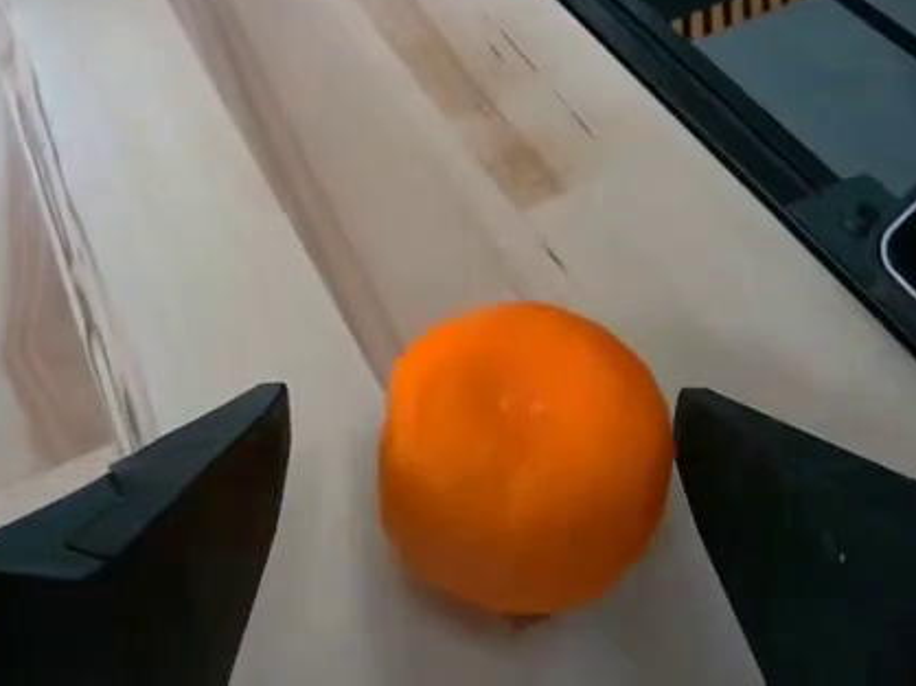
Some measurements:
Prompt: distance left right from fingers to the orange fruit at 527,452?
Response: 2 millimetres right

